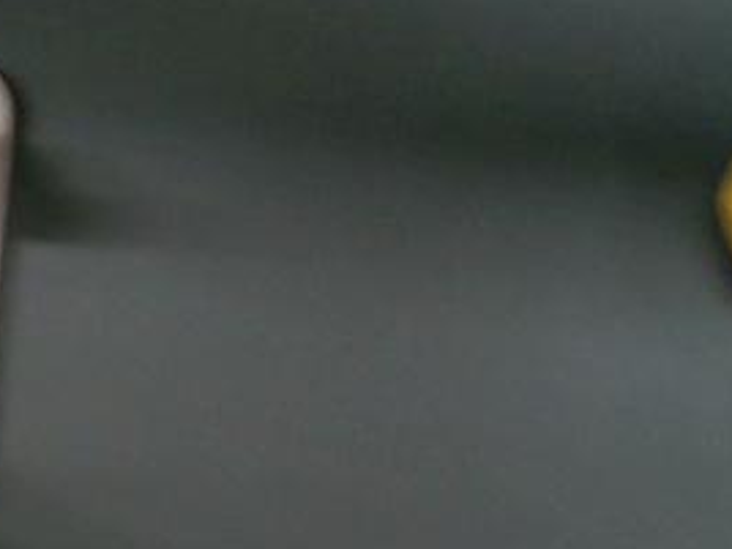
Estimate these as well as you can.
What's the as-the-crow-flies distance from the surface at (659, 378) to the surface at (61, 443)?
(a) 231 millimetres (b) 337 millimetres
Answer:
b
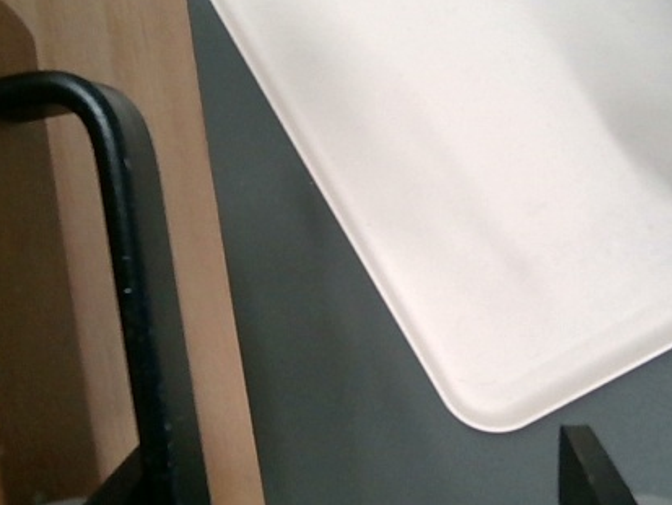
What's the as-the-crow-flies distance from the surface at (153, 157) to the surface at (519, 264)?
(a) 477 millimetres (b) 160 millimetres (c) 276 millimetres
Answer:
c
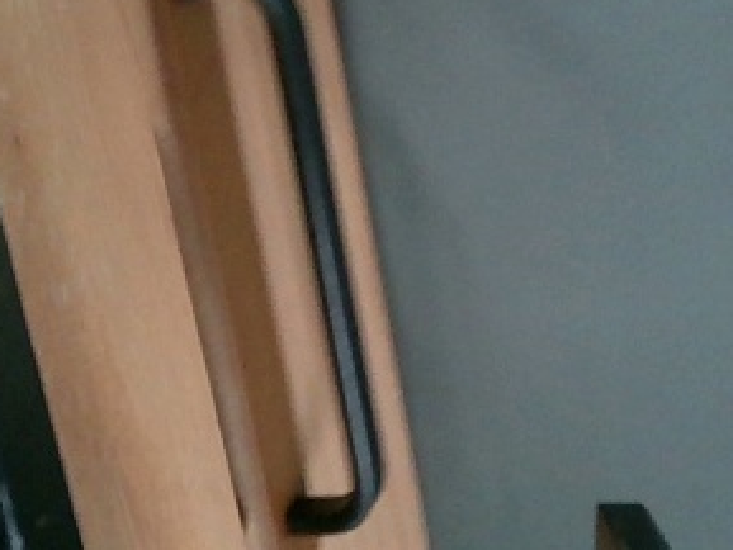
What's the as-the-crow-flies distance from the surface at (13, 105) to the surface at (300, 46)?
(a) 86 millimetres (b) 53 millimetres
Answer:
a
